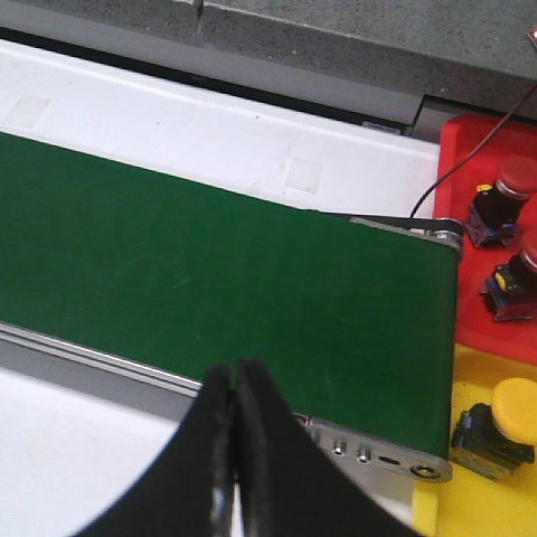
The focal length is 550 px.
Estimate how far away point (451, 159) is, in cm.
49.1
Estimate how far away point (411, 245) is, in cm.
37.7
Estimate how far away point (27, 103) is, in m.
0.55
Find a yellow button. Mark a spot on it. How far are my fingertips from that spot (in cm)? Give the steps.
Where the fingertips would meet: pixel (245, 406), depth ≈ 11.7 cm
Yellow button: pixel (527, 413), depth ≈ 30.3 cm
Ahead = object depth - fingertip depth = 30.3 - 11.7 = 18.6 cm
Right of the fingertips ≈ 15.8 cm
Down from the fingertips ≈ 5.4 cm
Straight-line distance = sqrt(ahead^2 + right^2 + down^2) = sqrt(18.6^2 + 15.8^2 + 5.4^2) = 25.0 cm
